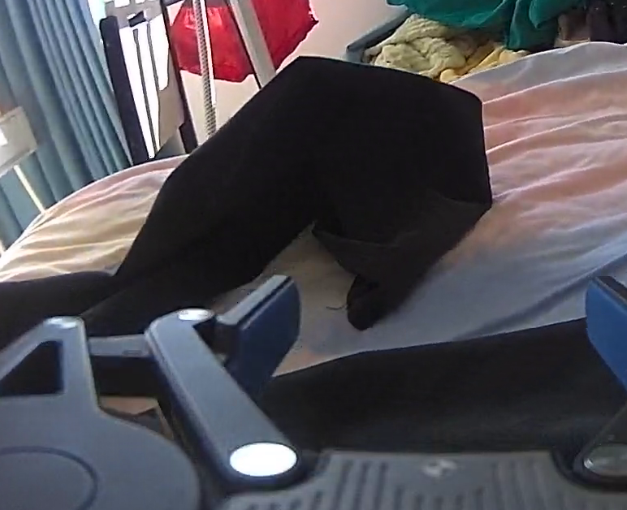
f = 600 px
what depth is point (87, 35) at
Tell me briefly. The depth is 191.7cm.
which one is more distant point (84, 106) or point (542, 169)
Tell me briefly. Looks like point (84, 106).
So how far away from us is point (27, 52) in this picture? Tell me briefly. Estimated at 199.0cm.
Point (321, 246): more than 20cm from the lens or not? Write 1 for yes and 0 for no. 1
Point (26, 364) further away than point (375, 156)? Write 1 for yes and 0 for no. 0
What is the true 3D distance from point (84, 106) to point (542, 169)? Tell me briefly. About 190.9cm apart.
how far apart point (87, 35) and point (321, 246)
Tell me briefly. Close to 176.6cm.
